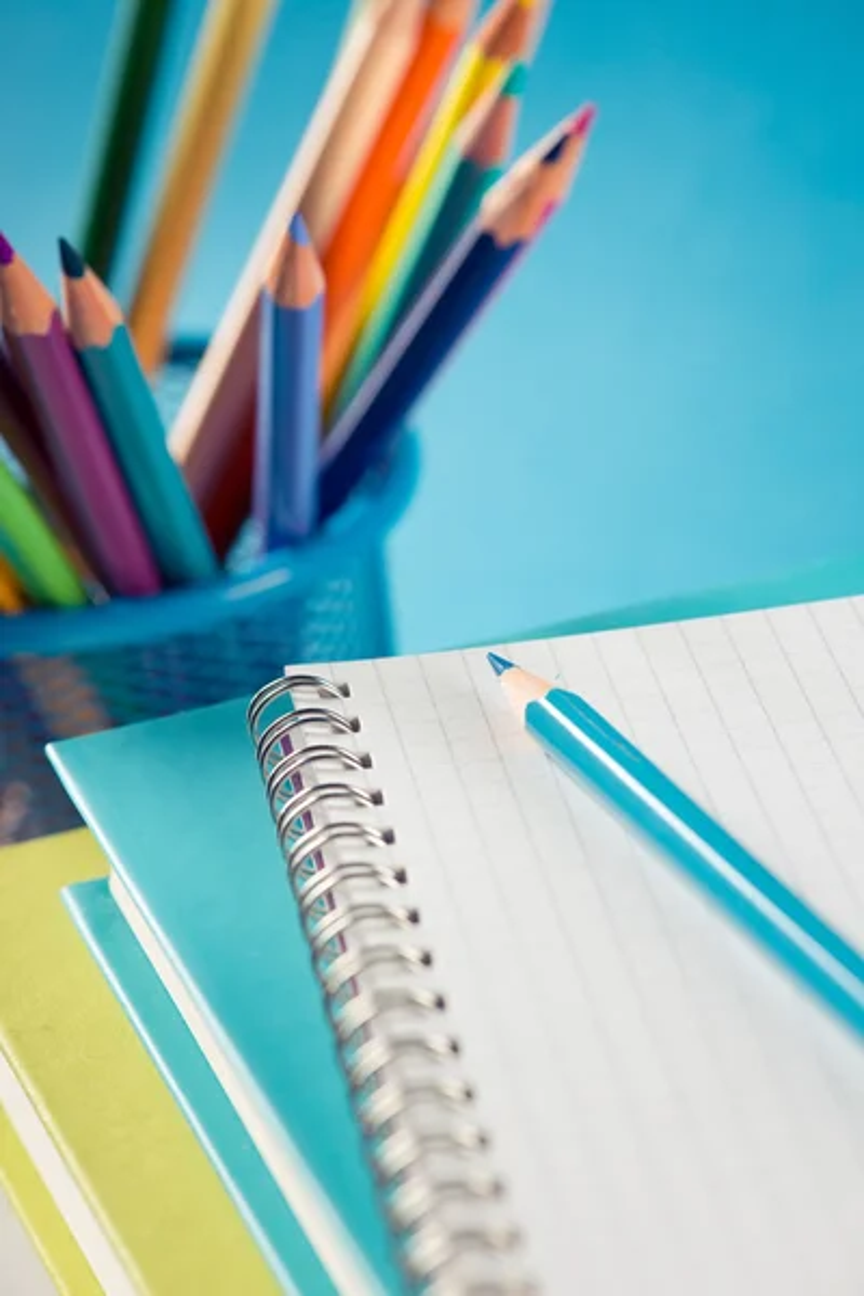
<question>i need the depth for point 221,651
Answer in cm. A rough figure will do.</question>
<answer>It's roughly 36 cm from the lens.</answer>
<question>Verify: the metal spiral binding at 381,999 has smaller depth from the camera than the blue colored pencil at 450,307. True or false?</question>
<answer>true</answer>
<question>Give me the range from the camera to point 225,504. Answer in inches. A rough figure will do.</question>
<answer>It's about 15 in away.</answer>
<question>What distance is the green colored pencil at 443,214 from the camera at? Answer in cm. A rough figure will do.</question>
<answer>36 cm or so.</answer>
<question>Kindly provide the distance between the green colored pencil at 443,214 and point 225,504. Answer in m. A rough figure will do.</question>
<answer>The distance is about 0.05 m.</answer>
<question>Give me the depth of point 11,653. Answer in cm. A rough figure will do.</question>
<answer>The camera is 35 cm from point 11,653.</answer>
